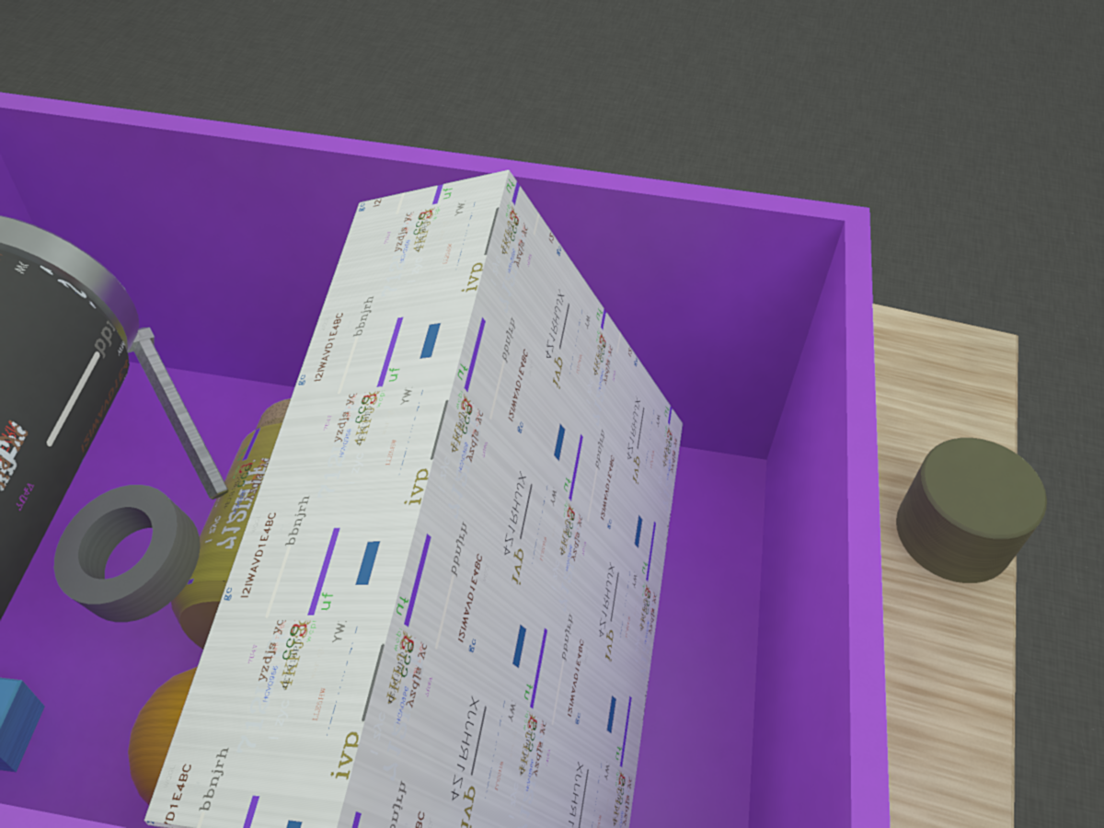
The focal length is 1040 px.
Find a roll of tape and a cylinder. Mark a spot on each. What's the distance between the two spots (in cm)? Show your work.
Roll of tape: at (106, 532), depth ~ 43.1 cm
Cylinder: at (970, 510), depth ~ 49.1 cm
Difference in the image plane ~ 38.4 cm
Depth difference = 49.1 - 43.1 = 6.0 cm
Straight-line distance = sqrt(difference in the image plane**2 + depth difference**2) = sqrt(38.4**2 + 6.0**2) = 38.9 cm
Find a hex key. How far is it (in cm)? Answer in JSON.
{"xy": [178, 414], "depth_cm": 44.5}
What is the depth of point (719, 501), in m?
0.538
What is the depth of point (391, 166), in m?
0.444
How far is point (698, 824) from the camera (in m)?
0.436
